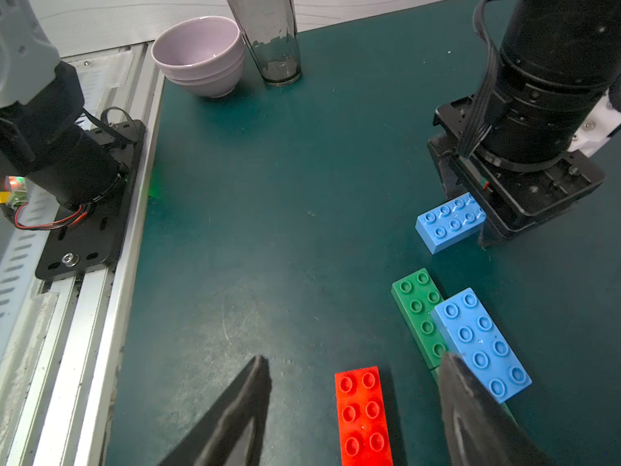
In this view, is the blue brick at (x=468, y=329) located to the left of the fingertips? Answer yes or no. No
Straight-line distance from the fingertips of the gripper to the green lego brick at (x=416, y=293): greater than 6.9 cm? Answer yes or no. Yes
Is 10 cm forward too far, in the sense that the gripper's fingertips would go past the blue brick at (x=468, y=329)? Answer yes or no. Yes
